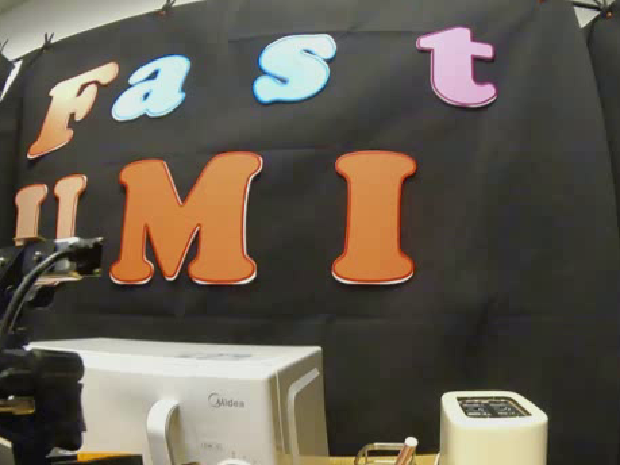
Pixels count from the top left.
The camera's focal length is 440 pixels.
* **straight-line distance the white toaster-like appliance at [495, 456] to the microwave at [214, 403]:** 12 inches.
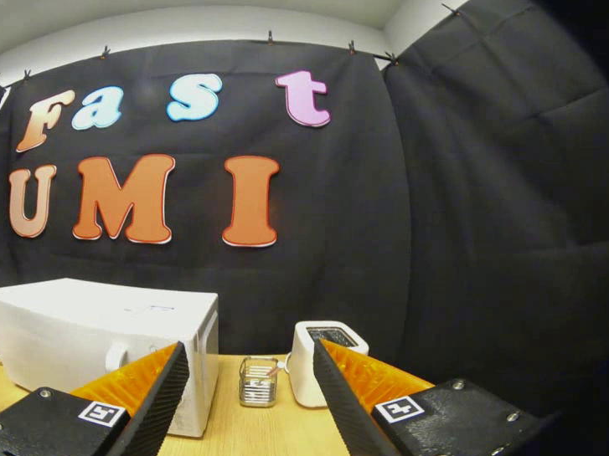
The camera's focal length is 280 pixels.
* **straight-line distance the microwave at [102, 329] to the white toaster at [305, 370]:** 14 inches.
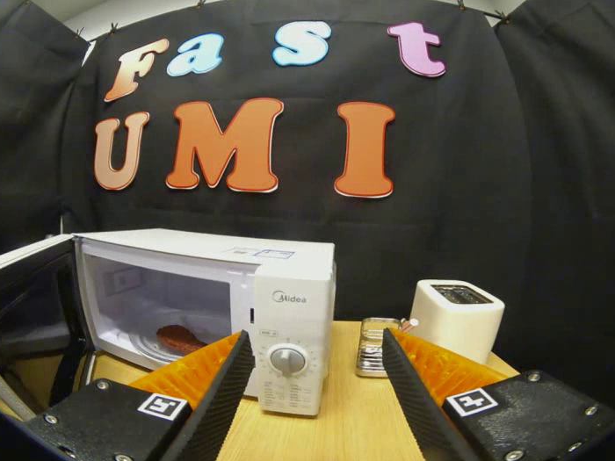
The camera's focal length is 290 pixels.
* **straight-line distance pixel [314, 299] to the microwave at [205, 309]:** 16 inches.
